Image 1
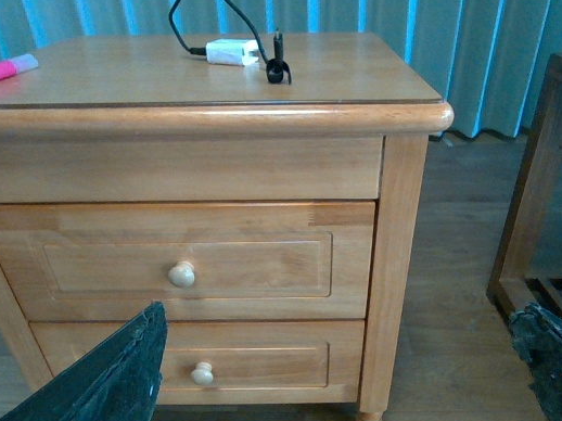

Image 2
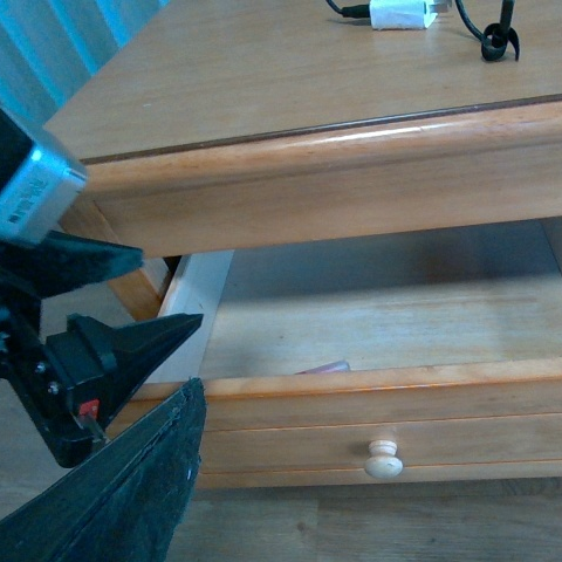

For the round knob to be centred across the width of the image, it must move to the left.
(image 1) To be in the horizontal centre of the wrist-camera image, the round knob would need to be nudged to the right.
